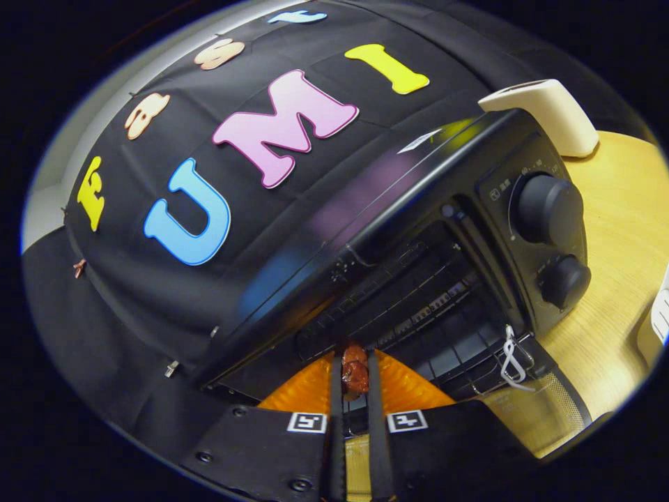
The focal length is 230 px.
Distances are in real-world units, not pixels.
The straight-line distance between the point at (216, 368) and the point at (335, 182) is 548 mm.
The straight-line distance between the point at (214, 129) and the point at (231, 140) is 90 mm.
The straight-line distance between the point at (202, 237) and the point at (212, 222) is 67 mm.
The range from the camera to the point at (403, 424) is 52 mm.
